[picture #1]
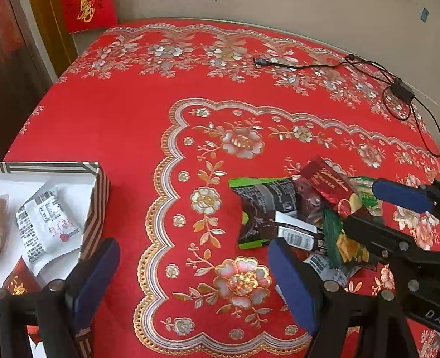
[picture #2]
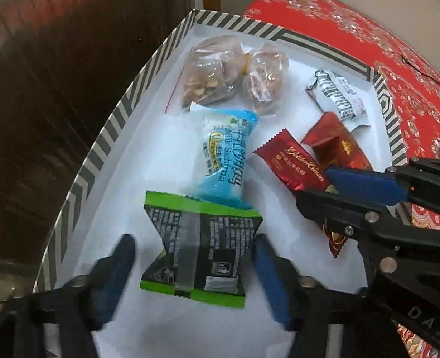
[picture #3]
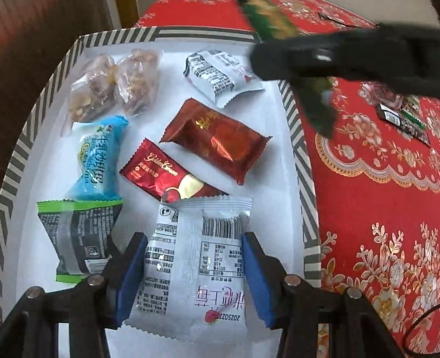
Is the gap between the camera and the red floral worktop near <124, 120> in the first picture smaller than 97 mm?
No

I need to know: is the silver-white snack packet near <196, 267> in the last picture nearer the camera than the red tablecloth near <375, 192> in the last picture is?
Yes

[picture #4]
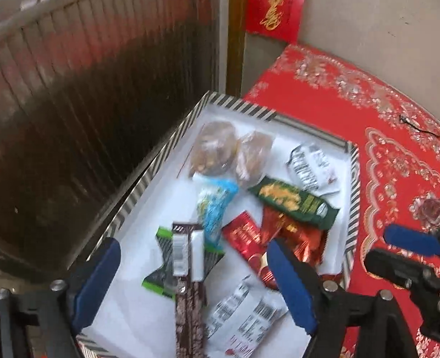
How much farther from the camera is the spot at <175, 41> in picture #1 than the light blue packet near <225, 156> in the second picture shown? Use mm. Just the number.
222

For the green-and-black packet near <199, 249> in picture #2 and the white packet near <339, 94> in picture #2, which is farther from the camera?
white packet

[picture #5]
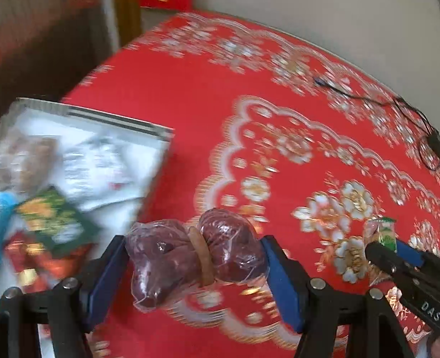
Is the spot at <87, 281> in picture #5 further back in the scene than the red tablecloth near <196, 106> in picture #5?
No

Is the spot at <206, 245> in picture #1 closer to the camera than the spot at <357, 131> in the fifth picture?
Yes

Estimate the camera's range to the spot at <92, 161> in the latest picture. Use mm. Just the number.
173

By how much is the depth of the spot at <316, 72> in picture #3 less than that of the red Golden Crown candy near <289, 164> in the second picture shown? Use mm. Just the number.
56

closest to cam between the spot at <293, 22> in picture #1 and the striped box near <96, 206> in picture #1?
striped box near <96, 206> in picture #1

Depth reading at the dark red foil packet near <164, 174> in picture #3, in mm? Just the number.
149

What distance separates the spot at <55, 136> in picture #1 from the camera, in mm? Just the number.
214

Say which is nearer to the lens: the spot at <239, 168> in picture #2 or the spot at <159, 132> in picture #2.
spot at <239, 168> in picture #2

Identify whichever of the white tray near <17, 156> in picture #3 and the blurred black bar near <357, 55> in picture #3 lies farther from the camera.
white tray

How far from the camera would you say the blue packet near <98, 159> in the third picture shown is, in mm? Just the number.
129

